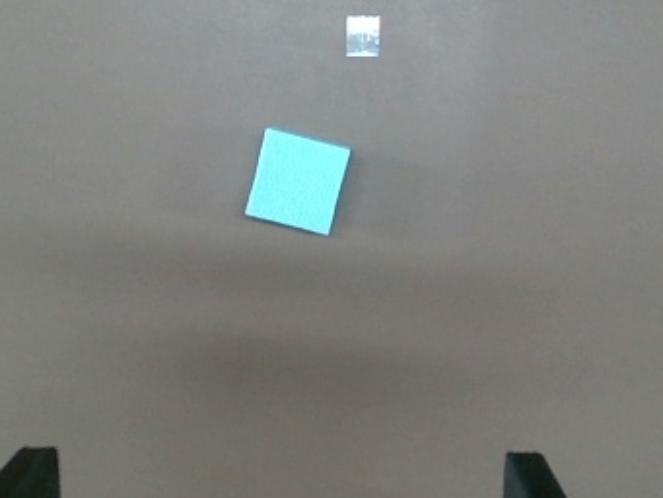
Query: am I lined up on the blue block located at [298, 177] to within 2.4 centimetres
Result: no
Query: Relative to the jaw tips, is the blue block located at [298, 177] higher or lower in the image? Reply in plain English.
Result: The blue block located at [298, 177] is higher in the image.
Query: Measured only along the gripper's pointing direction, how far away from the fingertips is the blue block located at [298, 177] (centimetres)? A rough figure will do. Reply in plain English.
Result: For the fingertips to be even with the blue block located at [298, 177], the arm must advance 35 centimetres.
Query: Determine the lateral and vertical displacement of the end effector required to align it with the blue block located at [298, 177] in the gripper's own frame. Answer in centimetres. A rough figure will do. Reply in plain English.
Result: The sideways and vertical offset from the gripper's axis to the blue block located at [298, 177] is 1 centimetre left and 3 centimetres up.
